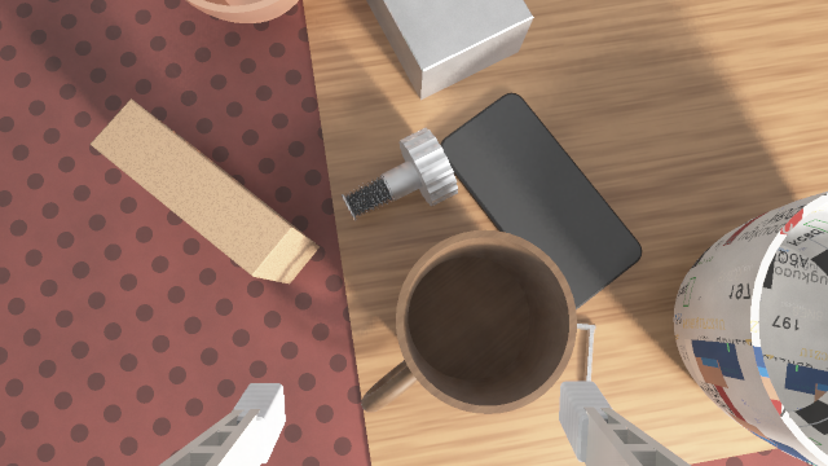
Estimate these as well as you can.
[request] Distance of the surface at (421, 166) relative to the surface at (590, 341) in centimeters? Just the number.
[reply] 16
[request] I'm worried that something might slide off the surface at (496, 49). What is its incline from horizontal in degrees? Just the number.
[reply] 90
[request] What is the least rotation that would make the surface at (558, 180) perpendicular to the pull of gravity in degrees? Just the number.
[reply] 0
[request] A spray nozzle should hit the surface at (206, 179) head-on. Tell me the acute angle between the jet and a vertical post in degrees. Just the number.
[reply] 0
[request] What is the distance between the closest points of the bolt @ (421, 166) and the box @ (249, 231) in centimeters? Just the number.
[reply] 3
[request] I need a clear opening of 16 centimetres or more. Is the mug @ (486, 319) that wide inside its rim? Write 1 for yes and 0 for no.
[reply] 0
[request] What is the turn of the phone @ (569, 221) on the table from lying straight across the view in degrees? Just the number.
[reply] 53
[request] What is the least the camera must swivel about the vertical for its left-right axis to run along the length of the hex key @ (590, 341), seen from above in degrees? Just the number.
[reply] 84
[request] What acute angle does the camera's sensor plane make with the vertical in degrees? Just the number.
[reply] 82
